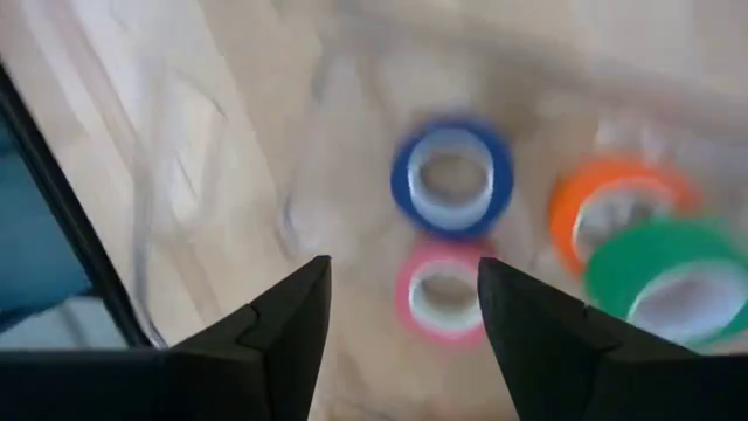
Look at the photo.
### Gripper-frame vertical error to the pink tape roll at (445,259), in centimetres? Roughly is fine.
down 5

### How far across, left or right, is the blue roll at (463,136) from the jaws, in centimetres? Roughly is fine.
right 3

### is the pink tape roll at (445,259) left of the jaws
No

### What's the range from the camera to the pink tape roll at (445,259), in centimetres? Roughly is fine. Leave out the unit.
22

